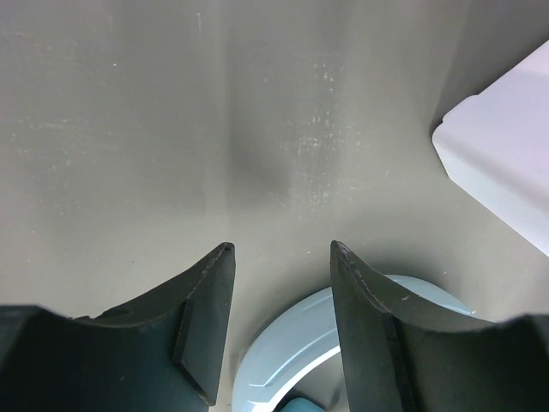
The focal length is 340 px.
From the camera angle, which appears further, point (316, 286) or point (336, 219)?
point (316, 286)

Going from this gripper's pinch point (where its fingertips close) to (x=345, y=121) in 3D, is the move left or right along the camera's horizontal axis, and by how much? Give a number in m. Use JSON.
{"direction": "right", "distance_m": 0.030}

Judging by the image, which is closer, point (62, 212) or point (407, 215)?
point (62, 212)

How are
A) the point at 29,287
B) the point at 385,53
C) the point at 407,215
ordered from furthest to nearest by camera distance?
the point at 407,215
the point at 29,287
the point at 385,53

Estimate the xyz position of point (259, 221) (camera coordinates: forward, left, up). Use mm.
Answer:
(175, 10, -8)

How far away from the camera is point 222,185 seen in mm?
160

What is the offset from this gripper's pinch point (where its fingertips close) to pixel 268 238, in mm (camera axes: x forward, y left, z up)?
(34, 6, 2)

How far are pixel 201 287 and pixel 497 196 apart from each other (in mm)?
121

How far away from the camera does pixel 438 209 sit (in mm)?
199

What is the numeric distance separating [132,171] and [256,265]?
8.4 cm

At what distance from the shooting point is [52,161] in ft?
0.449

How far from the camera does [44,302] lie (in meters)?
0.172

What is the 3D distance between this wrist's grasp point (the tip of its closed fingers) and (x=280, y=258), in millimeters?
45

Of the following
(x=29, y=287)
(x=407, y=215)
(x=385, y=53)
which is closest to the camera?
(x=385, y=53)

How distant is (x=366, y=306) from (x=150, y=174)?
11.1 centimetres

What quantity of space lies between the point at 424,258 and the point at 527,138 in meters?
0.111

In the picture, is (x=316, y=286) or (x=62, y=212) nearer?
(x=62, y=212)

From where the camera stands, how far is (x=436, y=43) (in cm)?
14.6

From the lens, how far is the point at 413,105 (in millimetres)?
160

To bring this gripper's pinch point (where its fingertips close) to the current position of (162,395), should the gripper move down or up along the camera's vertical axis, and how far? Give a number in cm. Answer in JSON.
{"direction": "down", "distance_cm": 2.0}

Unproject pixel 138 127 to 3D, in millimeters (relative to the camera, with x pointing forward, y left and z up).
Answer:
(138, 58, 33)

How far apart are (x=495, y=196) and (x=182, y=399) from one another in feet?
0.445

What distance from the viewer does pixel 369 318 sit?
0.262 ft

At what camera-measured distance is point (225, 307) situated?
123mm

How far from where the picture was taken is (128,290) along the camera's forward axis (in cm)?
18.0

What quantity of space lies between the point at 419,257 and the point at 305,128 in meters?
0.123

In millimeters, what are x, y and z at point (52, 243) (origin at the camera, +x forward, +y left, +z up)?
(156, 106, -17)
